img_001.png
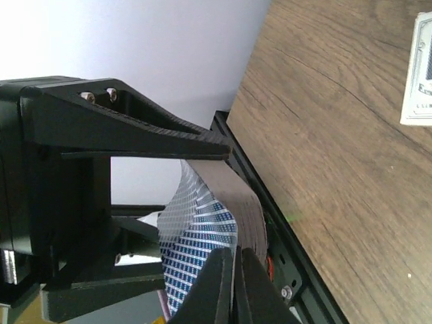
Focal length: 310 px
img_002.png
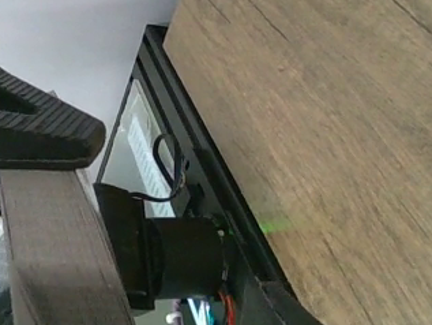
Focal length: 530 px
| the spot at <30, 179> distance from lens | 9.9 cm |
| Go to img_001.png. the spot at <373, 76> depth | 30.6 cm |
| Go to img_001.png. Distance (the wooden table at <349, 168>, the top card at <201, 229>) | 25.8 cm |
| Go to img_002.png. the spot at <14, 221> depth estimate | 8.5 cm |
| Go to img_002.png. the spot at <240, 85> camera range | 43.5 cm |
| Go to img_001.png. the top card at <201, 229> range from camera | 11.8 cm |
